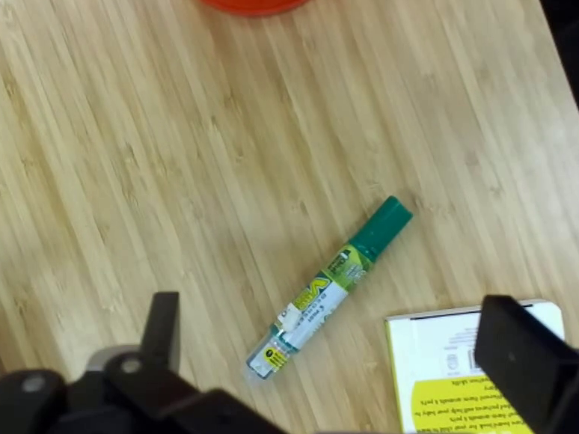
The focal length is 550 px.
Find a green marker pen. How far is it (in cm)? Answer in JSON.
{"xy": [325, 290], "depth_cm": 30.6}
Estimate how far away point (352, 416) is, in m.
0.33
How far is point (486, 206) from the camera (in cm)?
31.3
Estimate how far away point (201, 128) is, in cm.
33.0
